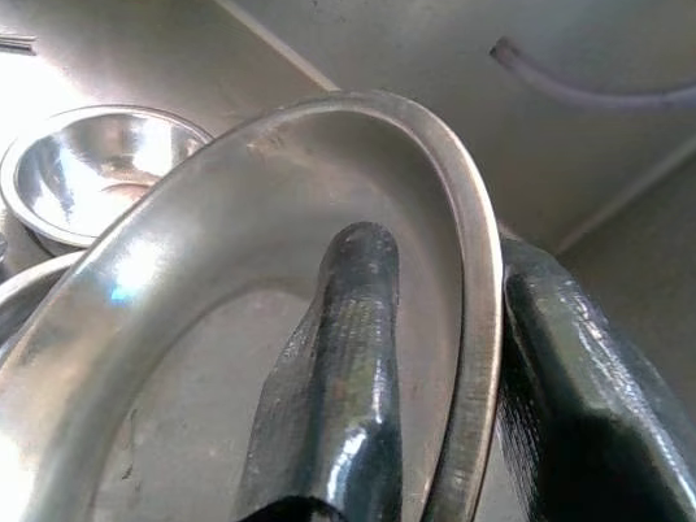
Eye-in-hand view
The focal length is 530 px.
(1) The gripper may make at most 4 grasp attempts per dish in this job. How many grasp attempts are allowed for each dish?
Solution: Up to 4 grasp attempts are allowed for each dish.
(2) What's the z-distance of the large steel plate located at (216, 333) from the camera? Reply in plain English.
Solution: Its depth is about 7.4 in.
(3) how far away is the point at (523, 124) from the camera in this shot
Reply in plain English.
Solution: It's roughly 14.1 in from the lens.
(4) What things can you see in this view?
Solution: There are several shiny metal dishes, two dark gripper fingers and a curved tube-like object on a metal surface.
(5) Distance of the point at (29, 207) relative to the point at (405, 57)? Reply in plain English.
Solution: 10.4 in
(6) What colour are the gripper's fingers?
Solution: Dark grey to black
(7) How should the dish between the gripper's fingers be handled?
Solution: Keep a firm, steady grip on its rim, since smooth metal can slip or swing.
